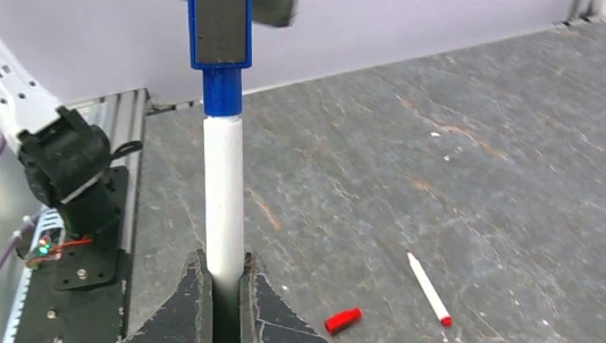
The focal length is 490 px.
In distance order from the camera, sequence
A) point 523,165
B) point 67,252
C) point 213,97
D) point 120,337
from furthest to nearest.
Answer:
point 523,165, point 67,252, point 120,337, point 213,97

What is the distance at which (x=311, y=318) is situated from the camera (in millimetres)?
453

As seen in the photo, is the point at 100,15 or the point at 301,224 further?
the point at 100,15

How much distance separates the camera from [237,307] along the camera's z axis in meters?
0.098

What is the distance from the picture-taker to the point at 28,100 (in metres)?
0.460

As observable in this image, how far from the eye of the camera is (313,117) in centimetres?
69.6

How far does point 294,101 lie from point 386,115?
0.135 meters

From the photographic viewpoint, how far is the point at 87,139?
48.5 centimetres

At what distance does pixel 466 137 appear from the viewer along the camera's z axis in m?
0.632

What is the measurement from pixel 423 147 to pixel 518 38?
0.977ft

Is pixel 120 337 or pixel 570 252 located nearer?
pixel 120 337

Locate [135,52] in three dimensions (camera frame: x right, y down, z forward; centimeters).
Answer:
(-26.8, -19.0, 76.9)

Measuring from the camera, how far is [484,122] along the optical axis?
0.651 m

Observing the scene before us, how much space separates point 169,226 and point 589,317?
417 mm

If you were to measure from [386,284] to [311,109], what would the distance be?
0.313 meters

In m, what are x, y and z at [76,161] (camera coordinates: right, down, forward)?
(-0.230, -0.010, 0.475)

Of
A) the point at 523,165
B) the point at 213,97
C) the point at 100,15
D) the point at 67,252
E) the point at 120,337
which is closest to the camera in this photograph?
the point at 213,97

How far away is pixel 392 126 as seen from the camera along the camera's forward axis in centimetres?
66.2

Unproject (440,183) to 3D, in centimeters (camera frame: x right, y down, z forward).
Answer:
(15.1, 1.5, 57.4)

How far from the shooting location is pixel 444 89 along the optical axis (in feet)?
2.348

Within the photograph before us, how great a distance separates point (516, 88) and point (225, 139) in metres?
0.668

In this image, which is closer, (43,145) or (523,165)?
(43,145)

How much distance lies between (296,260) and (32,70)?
55.6cm
